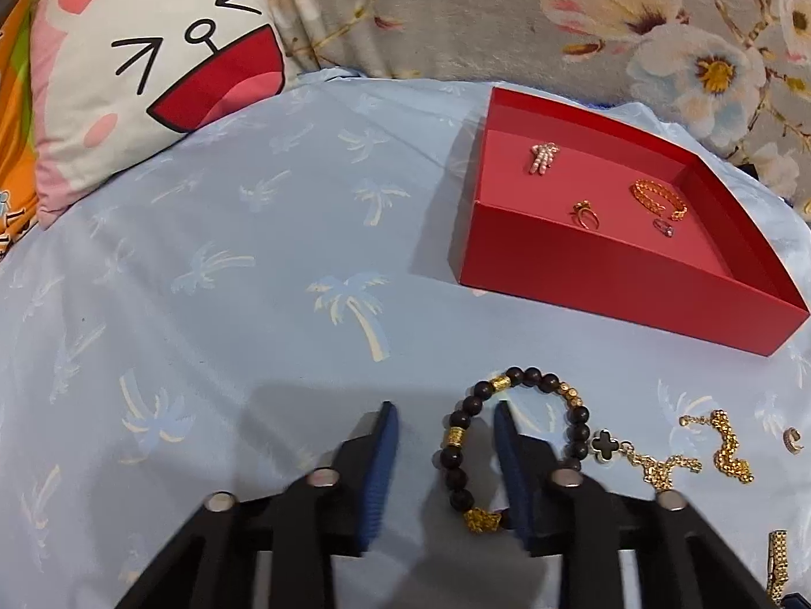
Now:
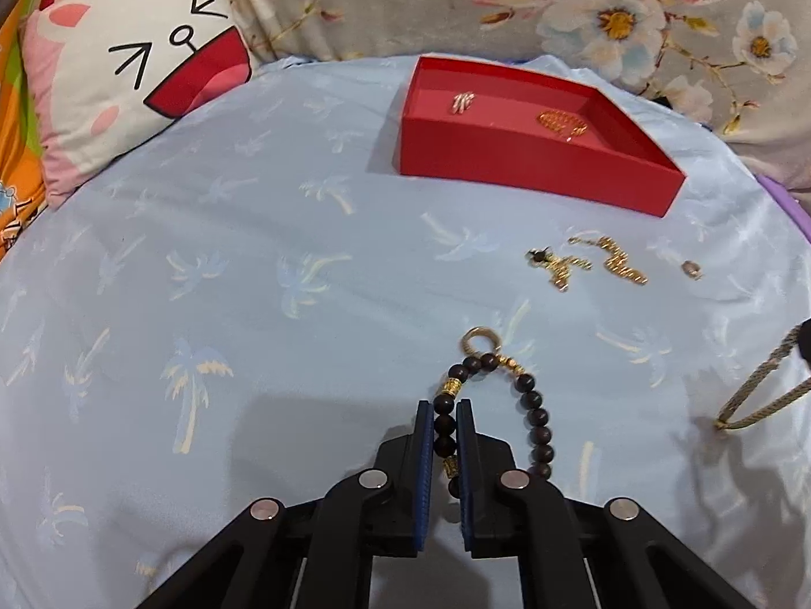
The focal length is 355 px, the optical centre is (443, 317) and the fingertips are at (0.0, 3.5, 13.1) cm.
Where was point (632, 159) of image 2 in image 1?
[755, 291]
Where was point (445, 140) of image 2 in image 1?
[523, 241]
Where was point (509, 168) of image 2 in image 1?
[597, 287]
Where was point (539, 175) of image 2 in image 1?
[634, 300]
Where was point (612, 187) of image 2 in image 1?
[721, 321]
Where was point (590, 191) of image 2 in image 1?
[693, 325]
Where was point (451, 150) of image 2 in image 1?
[529, 256]
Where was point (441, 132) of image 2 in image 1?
[519, 230]
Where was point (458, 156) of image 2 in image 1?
[536, 264]
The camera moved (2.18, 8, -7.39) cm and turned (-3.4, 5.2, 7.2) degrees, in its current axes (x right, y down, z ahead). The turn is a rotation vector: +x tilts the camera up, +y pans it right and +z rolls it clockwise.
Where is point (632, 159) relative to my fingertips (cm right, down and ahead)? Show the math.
Match in image 1: (755, 291)
Lens distortion: too large to triangulate
Estimated depth ~ 23.0 cm
Right of the camera ~ 14.8 cm
Down from the camera ~ -12.4 cm
From the fingertips = (right, down, depth) - fingertips = (14.8, -12.4, 23.0) - (0.0, 3.5, 13.1) = (14.8, -15.9, 9.9) cm
Between the fingers? no
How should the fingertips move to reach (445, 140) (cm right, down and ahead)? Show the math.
Match in image 1: (523, 241)
Lens distortion: too large to triangulate
Estimated depth ~ 22.9 cm
Right of the camera ~ 0.1 cm
Down from the camera ~ -12.5 cm
From the fingertips = (right, down, depth) - fingertips = (0.1, -12.5, 22.9) - (0.0, 3.5, 13.1) = (0.1, -16.0, 9.8) cm
Between the fingers? no
